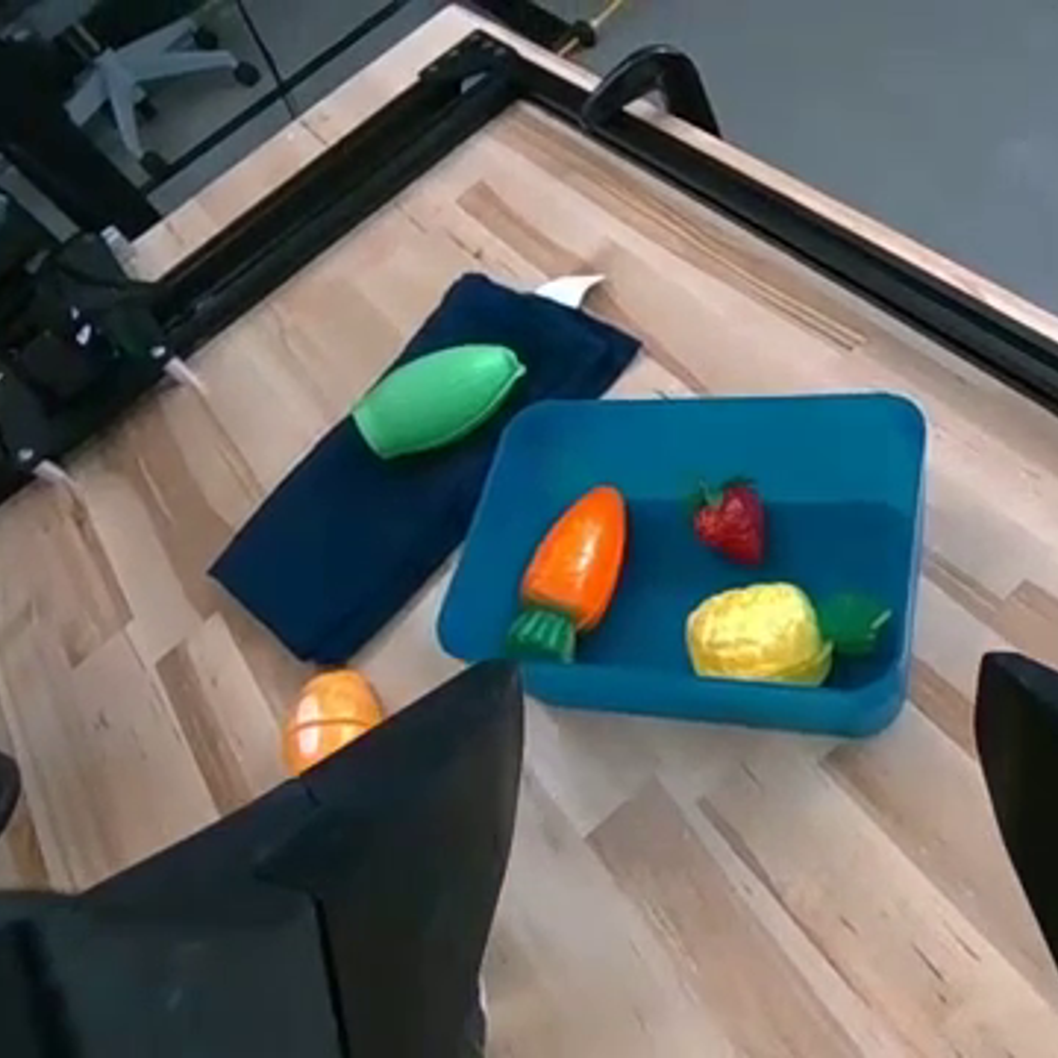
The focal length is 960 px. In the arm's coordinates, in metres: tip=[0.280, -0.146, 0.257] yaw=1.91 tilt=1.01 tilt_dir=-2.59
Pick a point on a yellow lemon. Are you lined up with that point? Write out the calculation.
Yellow lemon: pixel (753, 630)
Where the gripper would land if lowered straight down: (958, 1026)
Offset right in the picture ≈ -0.049 m
Offset up in the picture ≈ 0.129 m
Picture right, in the arm's axes = (cos(yaw), sin(yaw)) = (cos(1.91), sin(1.91)) = (-0.333, 0.943)
Picture up, in the arm's axes = (-sin(yaw), cos(yaw)) = (-0.943, -0.333)
Move = offset right * picture right + offset up * picture up = -0.049 * (-0.333, 0.943) + 0.129 * (-0.943, -0.333) = (-0.105, -0.089) m
New position = tip + move = (0.280, -0.146) + (-0.105, -0.089) = (0.175, -0.235) m
Length of the move = sqrt((-0.105)^2 + (-0.089)^2) = 0.138 m
Lined up (within 0.02 m)? 0.138 >= 0.02, so no
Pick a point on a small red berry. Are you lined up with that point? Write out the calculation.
Small red berry: pixel (730, 521)
Where the gripper would land if lowered straight down: (958, 1026)
Offset right in the picture ≈ -0.062 m
Offset up in the picture ≈ 0.195 m
Picture right, in the arm's axes = (cos(yaw), sin(yaw)) = (cos(1.91), sin(1.91)) = (-0.333, 0.943)
Picture up, in the arm's axes = (-sin(yaw), cos(yaw)) = (-0.943, -0.333)
Move = offset right * picture right + offset up * picture up = -0.062 * (-0.333, 0.943) + 0.195 * (-0.943, -0.333) = (-0.163, -0.123) m
New position = tip + move = (0.280, -0.146) + (-0.163, -0.123) = (0.117, -0.269) m
Length of the move = sqrt((-0.163)^2 + (-0.123)^2) = 0.204 m
Lined up (within 0.02 m)? 0.204 >= 0.02, so no
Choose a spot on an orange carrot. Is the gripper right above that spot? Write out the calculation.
Orange carrot: pixel (574, 559)
Where the gripper would land if lowered straight down: (958, 1026)
Offset right in the picture ≈ -0.130 m
Offset up in the picture ≈ 0.184 m
Picture right, in the arm's axes = (cos(yaw), sin(yaw)) = (cos(1.91), sin(1.91)) = (-0.333, 0.943)
Picture up, in the arm's axes = (-sin(yaw), cos(yaw)) = (-0.943, -0.333)
Move = offset right * picture right + offset up * picture up = -0.130 * (-0.333, 0.943) + 0.184 * (-0.943, -0.333) = (-0.130, -0.184) m
New position = tip + move = (0.280, -0.146) + (-0.130, -0.184) = (0.150, -0.330) m
Length of the move = sqrt((-0.130)^2 + (-0.184)^2) = 0.225 m
Lined up (within 0.02 m)? 0.225 >= 0.02, so no
